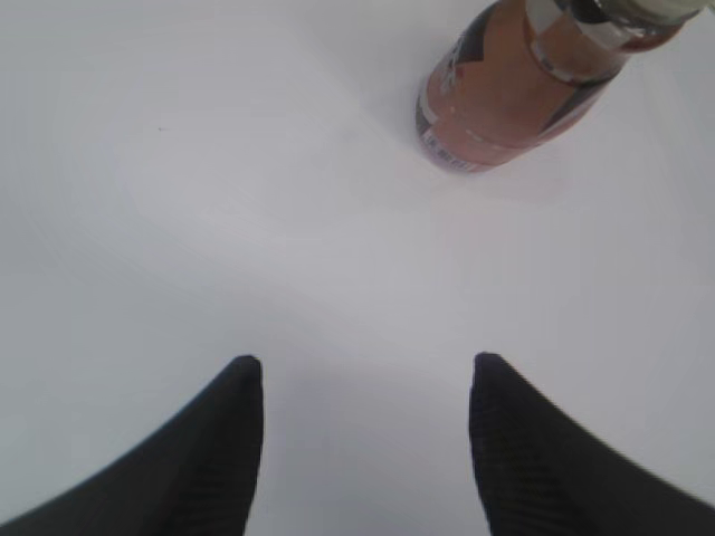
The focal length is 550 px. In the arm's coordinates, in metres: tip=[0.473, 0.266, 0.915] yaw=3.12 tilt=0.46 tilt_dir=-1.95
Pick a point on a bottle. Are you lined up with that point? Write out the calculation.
Bottle: pixel (532, 64)
Spot straight below the gripper: (311, 333)
Offset right in the image ≈ 0.061 m
Offset up in the image ≈ 0.095 m
Image right, in the arm's axes = (cos(yaw), sin(yaw)) = (cos(3.12), sin(3.12)) = (-1.000, 0.022)
Image up, in the arm's axes = (-sin(yaw), cos(yaw)) = (-0.022, -1.000)
Move = offset right × image right + offset up × image up = 0.061 × (-1.000, 0.022) + 0.095 × (-0.022, -1.000) = (-0.063, -0.094) m
Target = tip + move = (0.473, 0.266) + (-0.063, -0.094) = (0.410, 0.172) m
Length of the move = √((-0.063)² + (-0.094)²) = 0.113 m
Lined up (within 0.02 m)? 0.113 ≥ 0.02, so no
